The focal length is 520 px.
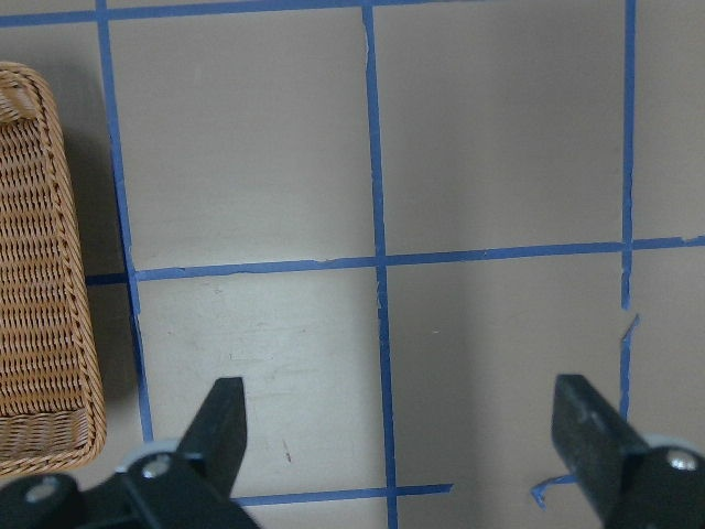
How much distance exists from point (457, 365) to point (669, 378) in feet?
0.708

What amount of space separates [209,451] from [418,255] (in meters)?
0.397

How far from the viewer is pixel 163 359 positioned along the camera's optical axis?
1.642 feet

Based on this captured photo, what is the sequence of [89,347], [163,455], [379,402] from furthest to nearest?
[379,402] > [89,347] > [163,455]

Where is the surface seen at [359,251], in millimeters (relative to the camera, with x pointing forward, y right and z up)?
(493, -2, 11)

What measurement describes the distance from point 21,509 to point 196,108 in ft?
1.434

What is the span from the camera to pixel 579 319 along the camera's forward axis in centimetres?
50.8

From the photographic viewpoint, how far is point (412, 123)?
48.0 cm

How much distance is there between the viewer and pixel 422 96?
477mm

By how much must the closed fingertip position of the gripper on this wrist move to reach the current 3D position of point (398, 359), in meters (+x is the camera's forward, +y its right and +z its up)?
(0.348, 0.025, -0.057)

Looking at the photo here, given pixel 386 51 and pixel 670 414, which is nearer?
pixel 386 51

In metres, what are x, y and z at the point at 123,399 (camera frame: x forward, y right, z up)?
(0.504, -0.233, -0.134)

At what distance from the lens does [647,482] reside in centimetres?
9.3

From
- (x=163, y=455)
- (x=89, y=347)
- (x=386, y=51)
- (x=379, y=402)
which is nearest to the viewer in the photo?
(x=163, y=455)

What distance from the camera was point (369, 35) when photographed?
1.539 feet

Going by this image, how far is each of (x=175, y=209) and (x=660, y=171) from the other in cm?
46.2

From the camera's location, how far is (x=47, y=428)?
1.555 ft

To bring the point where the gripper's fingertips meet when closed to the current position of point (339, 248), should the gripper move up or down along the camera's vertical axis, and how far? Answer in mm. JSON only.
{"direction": "up", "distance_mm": 52}

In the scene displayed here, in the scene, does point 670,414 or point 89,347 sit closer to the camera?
point 89,347

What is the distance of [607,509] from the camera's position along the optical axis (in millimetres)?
108

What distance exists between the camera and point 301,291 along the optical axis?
0.496 meters

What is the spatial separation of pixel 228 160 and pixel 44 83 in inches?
6.05

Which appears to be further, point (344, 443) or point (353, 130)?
point (344, 443)

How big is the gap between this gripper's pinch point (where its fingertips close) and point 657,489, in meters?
0.080

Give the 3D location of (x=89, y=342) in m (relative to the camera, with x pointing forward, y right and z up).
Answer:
(0.440, -0.232, -0.068)

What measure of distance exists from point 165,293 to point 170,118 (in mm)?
164

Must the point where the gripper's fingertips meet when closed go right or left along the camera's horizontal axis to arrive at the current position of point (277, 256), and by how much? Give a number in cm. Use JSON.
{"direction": "left", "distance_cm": 9.2}
